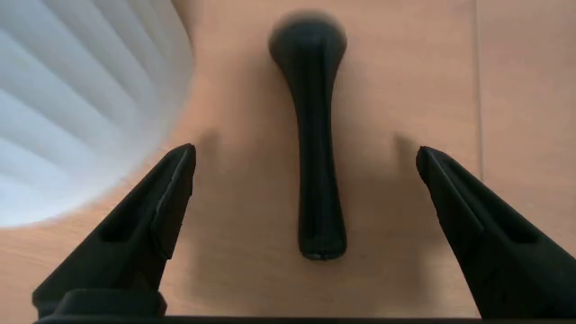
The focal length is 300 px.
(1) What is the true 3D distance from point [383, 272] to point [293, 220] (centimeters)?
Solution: 5 cm
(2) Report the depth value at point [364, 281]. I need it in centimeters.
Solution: 15 cm
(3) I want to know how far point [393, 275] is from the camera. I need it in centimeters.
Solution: 15 cm
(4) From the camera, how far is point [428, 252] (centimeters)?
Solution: 15 cm
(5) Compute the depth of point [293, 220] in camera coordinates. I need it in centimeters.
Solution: 16 cm
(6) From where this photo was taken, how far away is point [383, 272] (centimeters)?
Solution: 15 cm
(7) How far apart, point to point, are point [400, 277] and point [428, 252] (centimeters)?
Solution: 2 cm
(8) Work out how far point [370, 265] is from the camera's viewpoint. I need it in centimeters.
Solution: 15 cm
